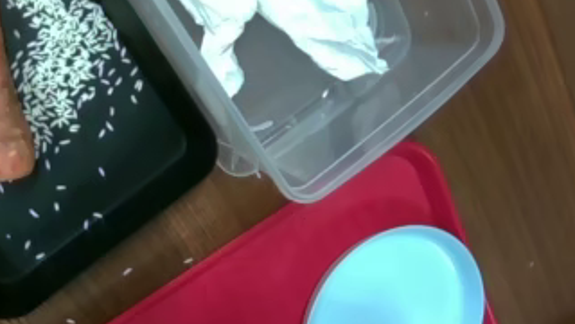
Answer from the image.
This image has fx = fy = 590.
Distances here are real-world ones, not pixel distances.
distance from pixel (270, 42) to pixel (401, 218) ... 19 centimeters
distance from pixel (362, 323) to pixel (69, 179) ... 28 centimeters
distance from pixel (565, 128) to pixel (313, 9) ... 31 centimeters
more distant of pixel (270, 42) / pixel (401, 218) ... pixel (401, 218)
closest to lens, pixel (313, 9) or pixel (565, 128) ... pixel (313, 9)
pixel (2, 299) depth estimate ... 37 centimeters
pixel (362, 323) observed depth ... 51 centimeters
